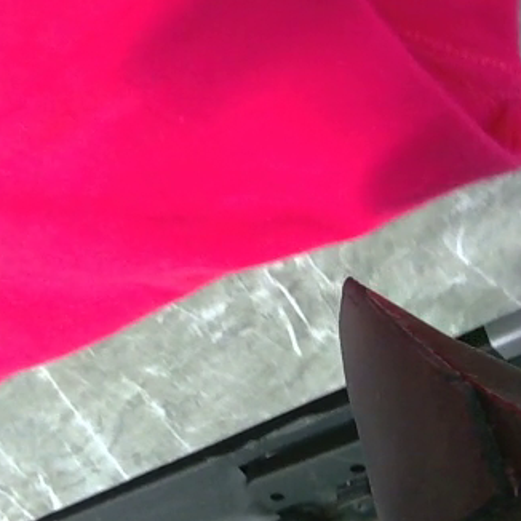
1. The cloth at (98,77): left or right of the hand?
left
2. The cloth: still ahead of the fingertips after they advance 7cm in the direction they face? Yes or no?
No.
